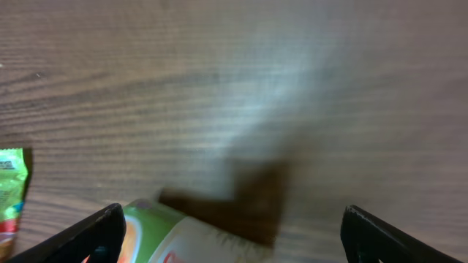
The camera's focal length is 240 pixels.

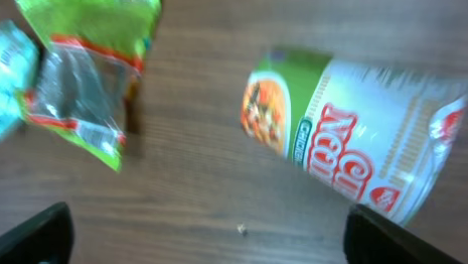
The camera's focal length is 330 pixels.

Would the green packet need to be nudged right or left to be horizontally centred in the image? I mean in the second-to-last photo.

Right

